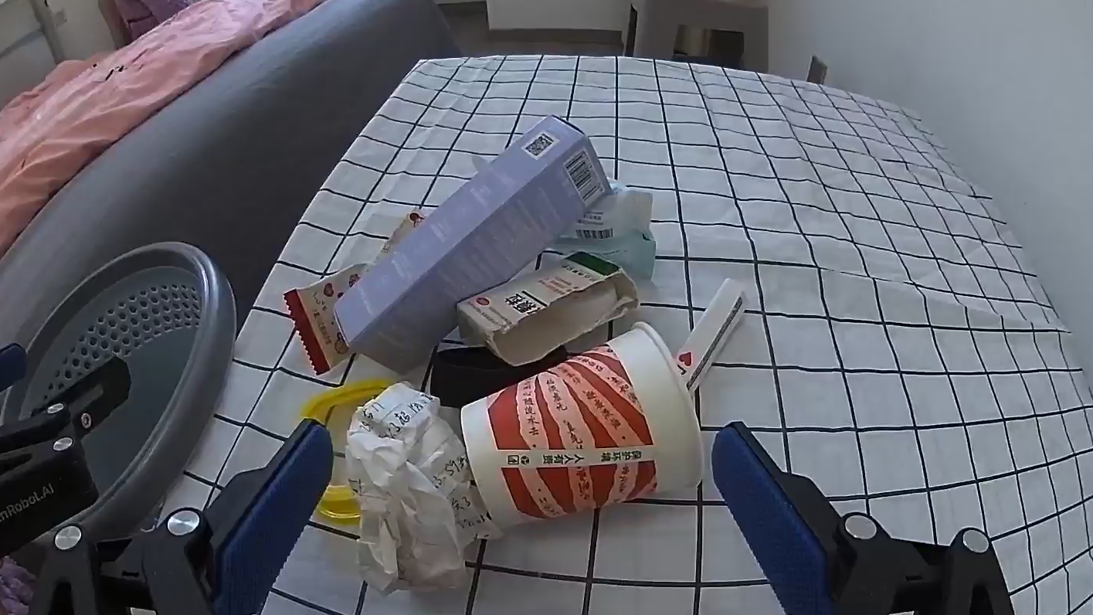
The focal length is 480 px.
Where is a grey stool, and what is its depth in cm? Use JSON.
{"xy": [701, 7], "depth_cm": 77.7}
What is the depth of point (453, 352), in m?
0.22
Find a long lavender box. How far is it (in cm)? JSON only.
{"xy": [470, 246], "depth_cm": 21.6}
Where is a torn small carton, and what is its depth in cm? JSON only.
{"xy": [547, 308], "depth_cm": 21.9}
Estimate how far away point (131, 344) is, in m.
0.34
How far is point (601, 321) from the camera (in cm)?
23.7
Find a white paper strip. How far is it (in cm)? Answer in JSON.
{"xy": [717, 331], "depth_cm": 23.7}
